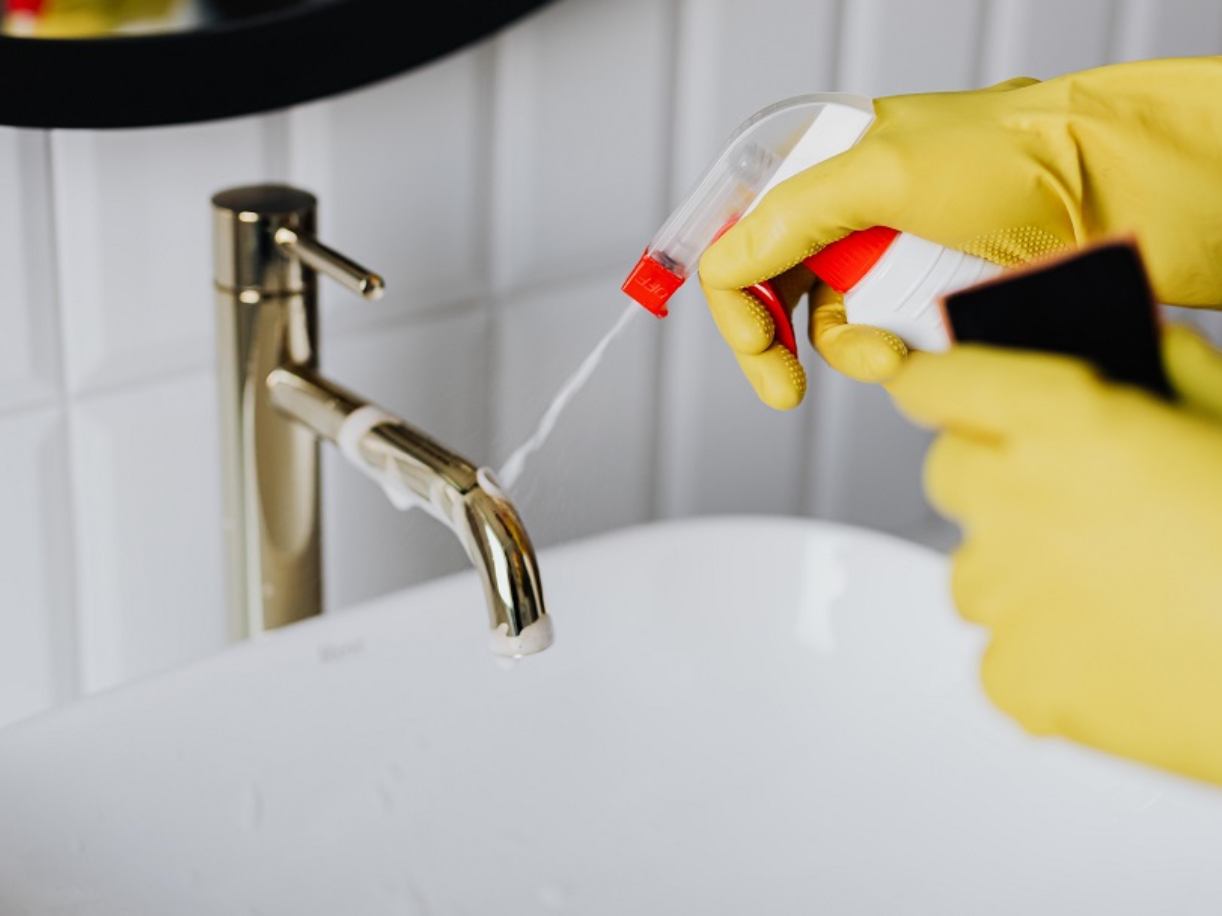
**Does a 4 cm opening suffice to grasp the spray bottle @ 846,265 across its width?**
no

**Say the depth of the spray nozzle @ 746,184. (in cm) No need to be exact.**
102 cm

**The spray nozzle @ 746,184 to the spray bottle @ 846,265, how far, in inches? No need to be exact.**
2 in

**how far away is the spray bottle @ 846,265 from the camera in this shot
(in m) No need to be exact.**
1.01 m

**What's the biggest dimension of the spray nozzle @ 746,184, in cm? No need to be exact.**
12 cm

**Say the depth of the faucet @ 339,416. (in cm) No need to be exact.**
106 cm

